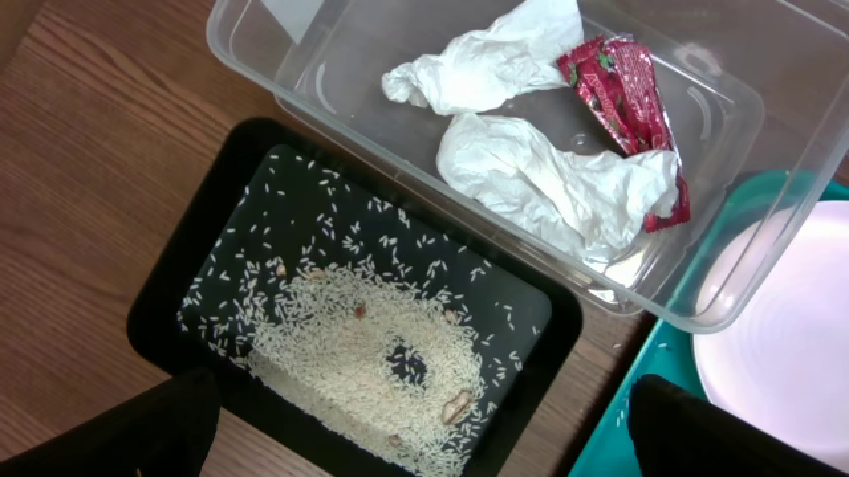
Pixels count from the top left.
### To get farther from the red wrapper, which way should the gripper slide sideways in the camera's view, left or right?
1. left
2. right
1. left

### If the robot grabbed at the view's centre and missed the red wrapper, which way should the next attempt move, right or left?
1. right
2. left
1. right

